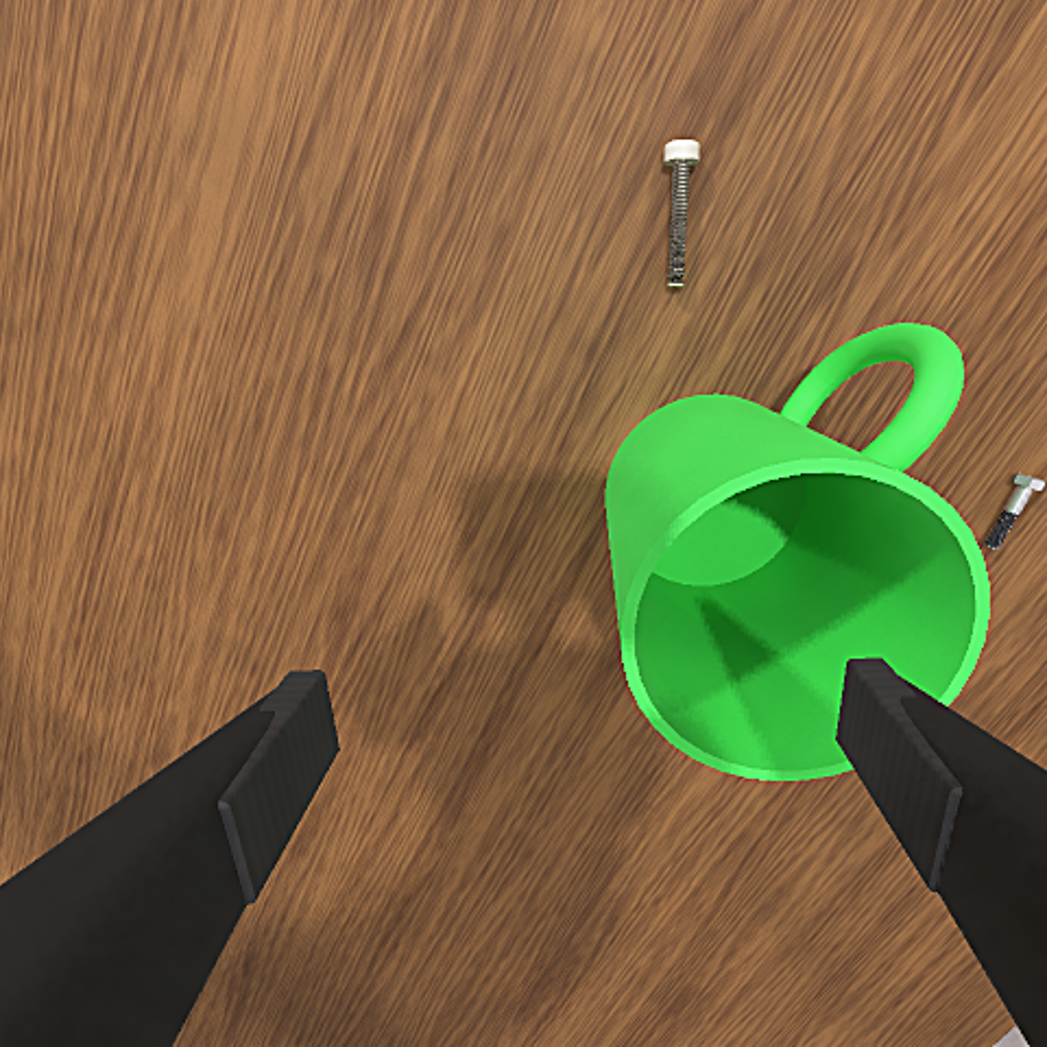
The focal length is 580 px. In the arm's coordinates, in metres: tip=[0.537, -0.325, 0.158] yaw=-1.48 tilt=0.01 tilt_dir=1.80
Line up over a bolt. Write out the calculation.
Bolt: at (681, 164)
Where the gripper would land: (585, 492)
Gap right in the image ≈ 0.035 m
Gap up in the image ≈ 0.114 m
Image right, in the arm's axes = (cos(yaw), sin(yaw)) = (cos(-1.48), sin(-1.48)) = (0.091, -0.996)
Image up, in the arm's axes = (-sin(yaw), cos(yaw)) = (0.996, 0.091)
Move = gap right × image right + gap up × image up = 0.035 × (0.091, -0.996) + 0.114 × (0.996, 0.091) = (0.117, -0.024) m
New position = tip + move = (0.537, -0.325) + (0.117, -0.024) = (0.654, -0.349) m
Distance to move = √(0.117² + (-0.024)²) = 0.119 m
Lined up before the move (within 0.02 m)? 0.119 ≥ 0.02, so no
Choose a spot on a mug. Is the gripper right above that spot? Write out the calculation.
Mug: at (790, 563)
Where the gripper would land: (585, 492)
Gap right in the image ≈ 0.080 m
Gap up in the image ≈ -0.025 m
Image right, in the arm's axes = (cos(yaw), sin(yaw)) = (cos(-1.48), sin(-1.48)) = (0.091, -0.996)
Image up, in the arm's axes = (-sin(yaw), cos(yaw)) = (0.996, 0.091)
Move = gap right × image right + gap up × image up = 0.080 × (0.091, -0.996) + (-0.025) × (0.996, 0.091) = (-0.018, -0.082) m
New position = tip + move = (0.537, -0.325) + (-0.018, -0.082) = (0.519, -0.407) m
Distance to move = √((-0.018)² + (-0.082)²) = 0.084 m
Lined up (within 0.02 m)? 0.084 ≥ 0.02, so no
